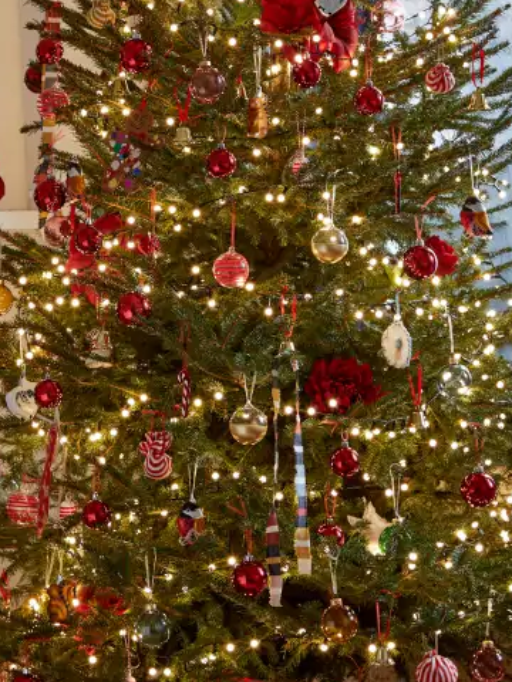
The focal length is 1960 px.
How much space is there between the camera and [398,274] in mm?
3615

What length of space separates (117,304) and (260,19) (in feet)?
1.95

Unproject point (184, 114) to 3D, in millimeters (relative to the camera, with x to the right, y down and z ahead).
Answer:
(-129, -410, 3531)

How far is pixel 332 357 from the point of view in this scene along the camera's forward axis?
12.0 ft

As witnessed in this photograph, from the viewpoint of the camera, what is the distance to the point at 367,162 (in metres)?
3.59

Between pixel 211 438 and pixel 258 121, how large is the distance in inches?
25.3

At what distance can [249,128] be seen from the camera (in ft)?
11.3

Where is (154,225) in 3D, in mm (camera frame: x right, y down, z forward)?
(-186, -212, 3584)

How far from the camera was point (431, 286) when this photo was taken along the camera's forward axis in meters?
3.66

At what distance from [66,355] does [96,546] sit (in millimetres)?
362

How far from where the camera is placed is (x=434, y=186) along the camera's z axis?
365 cm

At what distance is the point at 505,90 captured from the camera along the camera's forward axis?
3.76 meters

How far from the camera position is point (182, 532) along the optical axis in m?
3.47

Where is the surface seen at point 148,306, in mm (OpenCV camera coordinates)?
(-196, -63, 3577)

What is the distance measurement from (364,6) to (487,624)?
45.7 inches

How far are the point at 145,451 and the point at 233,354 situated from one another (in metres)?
0.24

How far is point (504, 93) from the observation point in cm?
401

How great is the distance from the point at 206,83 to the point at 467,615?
1.09 metres
